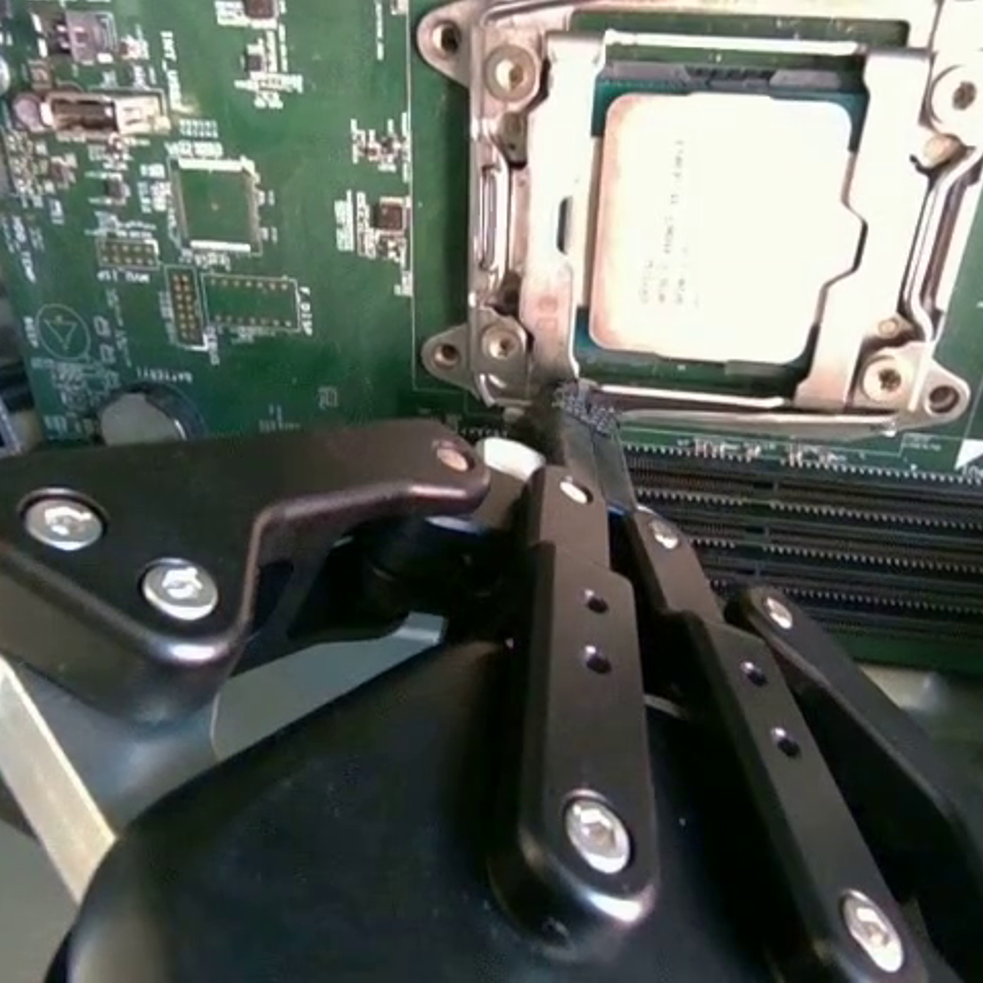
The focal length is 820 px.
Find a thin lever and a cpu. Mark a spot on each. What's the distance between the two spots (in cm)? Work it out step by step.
Thin lever: at (932, 230), depth ≈ 13.1 cm
Cpu: at (725, 226), depth ≈ 13.4 cm
Offset in the image plane ≈ 3.3 cm
Depth offset = 13.4 − 13.1 = 0.3 cm
Straight-line distance = √(offset in the image plane² + depth offset²) = √(3.3² + 0.3²) = 3.3 cm
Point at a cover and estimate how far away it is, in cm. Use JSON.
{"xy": [540, 276], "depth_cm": 14.4}
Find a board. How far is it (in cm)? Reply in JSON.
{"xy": [259, 243], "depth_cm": 15.7}
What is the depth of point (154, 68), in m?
0.145
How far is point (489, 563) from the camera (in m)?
0.114
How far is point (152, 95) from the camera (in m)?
0.146
